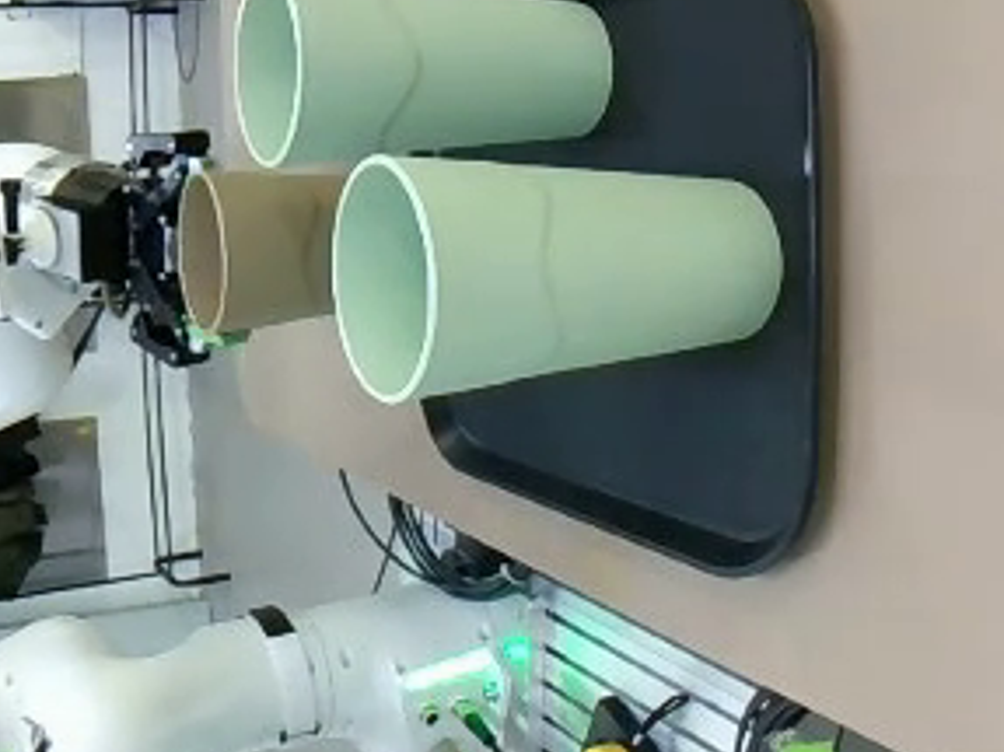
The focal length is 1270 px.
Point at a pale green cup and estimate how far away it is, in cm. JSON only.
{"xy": [477, 271], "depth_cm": 41.1}
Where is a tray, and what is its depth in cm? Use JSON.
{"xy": [687, 456], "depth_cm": 55.0}
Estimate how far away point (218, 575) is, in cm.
419.0
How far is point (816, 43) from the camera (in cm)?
44.3
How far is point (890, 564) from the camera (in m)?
0.441
